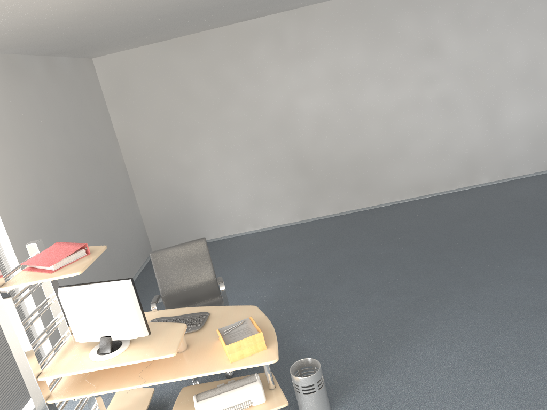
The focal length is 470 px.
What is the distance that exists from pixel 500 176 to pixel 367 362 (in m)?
4.52

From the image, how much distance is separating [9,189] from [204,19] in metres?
2.79

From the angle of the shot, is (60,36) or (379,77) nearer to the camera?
(60,36)

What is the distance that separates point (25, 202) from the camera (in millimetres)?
4422

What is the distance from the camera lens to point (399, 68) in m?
6.57

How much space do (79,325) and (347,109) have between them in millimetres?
4934

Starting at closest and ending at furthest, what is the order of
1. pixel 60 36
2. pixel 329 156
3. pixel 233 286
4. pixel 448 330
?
pixel 448 330, pixel 60 36, pixel 233 286, pixel 329 156

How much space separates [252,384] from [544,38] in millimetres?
6134

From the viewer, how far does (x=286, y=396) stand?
346cm

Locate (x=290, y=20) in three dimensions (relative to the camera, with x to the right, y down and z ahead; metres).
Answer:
(0.24, -2.51, 6.44)

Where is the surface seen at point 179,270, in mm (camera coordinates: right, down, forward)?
(-791, 552, 3998)

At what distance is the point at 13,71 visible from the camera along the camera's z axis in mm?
4665

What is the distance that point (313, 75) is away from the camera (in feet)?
21.7

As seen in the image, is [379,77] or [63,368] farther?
[379,77]

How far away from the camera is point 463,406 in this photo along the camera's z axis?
2995mm

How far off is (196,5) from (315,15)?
8.18 ft

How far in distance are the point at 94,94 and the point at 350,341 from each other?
189 inches

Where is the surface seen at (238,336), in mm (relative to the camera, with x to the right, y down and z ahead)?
(-210, 791, 2846)

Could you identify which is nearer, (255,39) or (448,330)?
(448,330)

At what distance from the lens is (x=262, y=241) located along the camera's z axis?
6.83m

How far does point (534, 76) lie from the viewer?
21.5ft

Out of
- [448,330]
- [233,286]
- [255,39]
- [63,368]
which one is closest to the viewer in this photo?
[63,368]

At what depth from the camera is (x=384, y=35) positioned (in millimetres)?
6456
